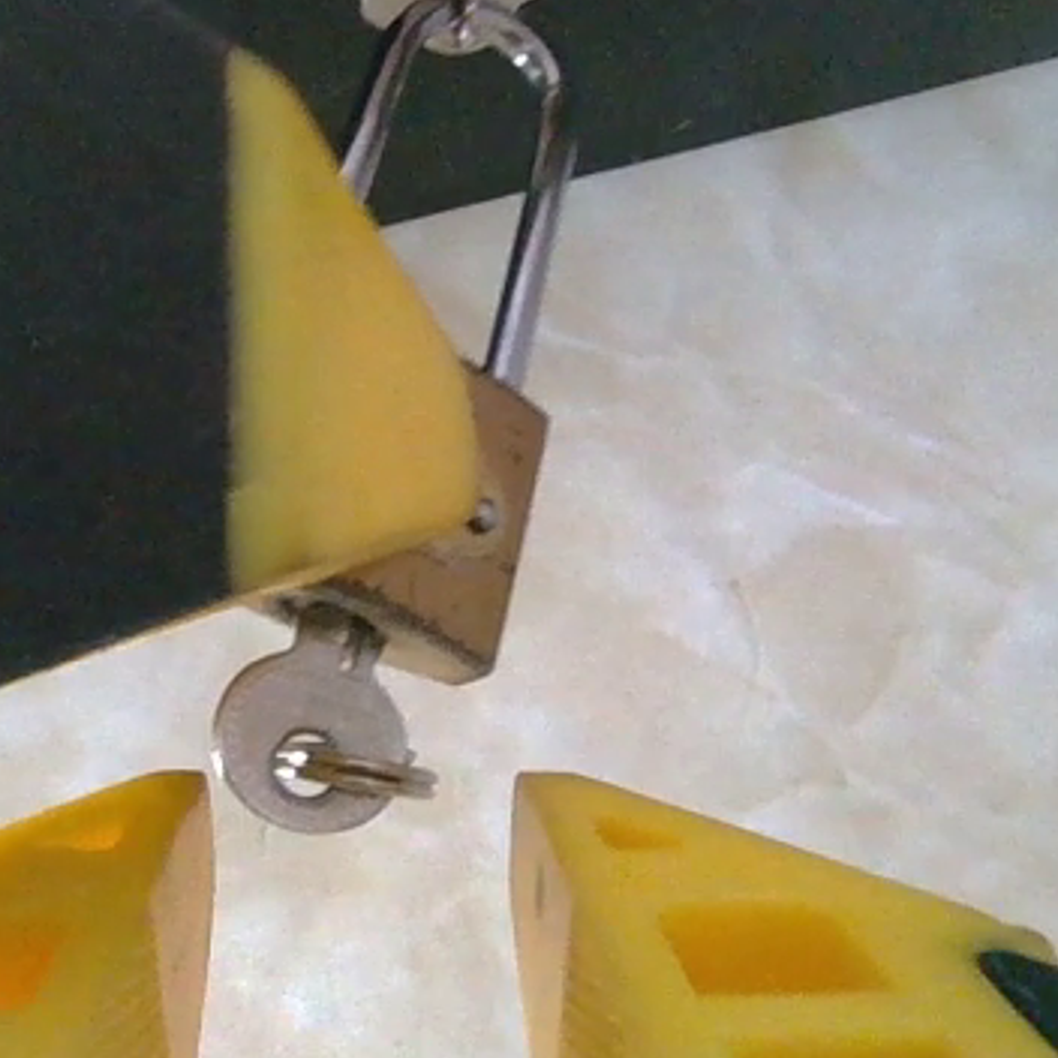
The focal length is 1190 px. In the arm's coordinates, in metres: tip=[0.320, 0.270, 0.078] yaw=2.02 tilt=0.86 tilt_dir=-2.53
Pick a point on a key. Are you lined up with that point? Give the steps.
Key: pixel (302, 743)
Going straight down, the gripper lands at: (364, 832)
Gap right in the image ≈ -0.005 m
Gap up in the image ≈ 0.007 m
Image right, in the arm's axes = (cos(yaw), sin(yaw)) = (cos(2.02), sin(2.02)) = (-0.434, 0.901)
Image up, in the arm's axes = (-sin(yaw), cos(yaw)) = (-0.901, -0.434)
Move = gap right · image right + gap up · image up = -0.005 · (-0.434, 0.901) + 0.007 · (-0.901, -0.434) = (-0.004, -0.008) m
Target = tip + move = (0.320, 0.270) + (-0.004, -0.008) = (0.316, 0.262) m
Length of the move = √((-0.004)² + (-0.008)²) = 0.009 m
Lined up (within 0.02 m)? 0.009 < 0.02, so yes
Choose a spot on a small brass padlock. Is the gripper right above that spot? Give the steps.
Small brass padlock: pixel (482, 524)
Going straight down, the gripper lands at: (364, 832)
Gap right in the image ≈ 0.010 m
Gap up in the image ≈ 0.025 m
Image right, in the arm's axes = (cos(yaw), sin(yaw)) = (cos(2.02), sin(2.02)) = (-0.434, 0.901)
Image up, in the arm's axes = (-sin(yaw), cos(yaw)) = (-0.901, -0.434)
Move = gap right · image right + gap up · image up = 0.010 · (-0.434, 0.901) + 0.025 · (-0.901, -0.434) = (-0.027, -0.002) m
Target = tip + move = (0.320, 0.270) + (-0.027, -0.002) = (0.293, 0.268) m
Length of the move = √((-0.027)² + (-0.002)²) = 0.027 m
Lined up (within 0.02 m)? 0.027 ≥ 0.02, so no
